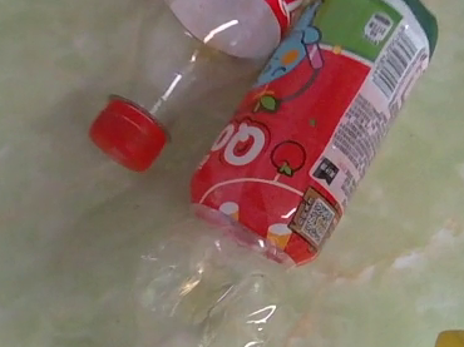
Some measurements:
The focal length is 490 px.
State which way the red cap at column 124, row 132 must move sideways for it to be horizontally centred in the photo.

Right

To bring the bottle at column 275, row 182 to the red cap at column 124, row 132, is the motion to the right or to the left in the image?

Left

Is the gripper opening of 10 millimeters wide enough to fit around the red cap at column 124, row 132?

No

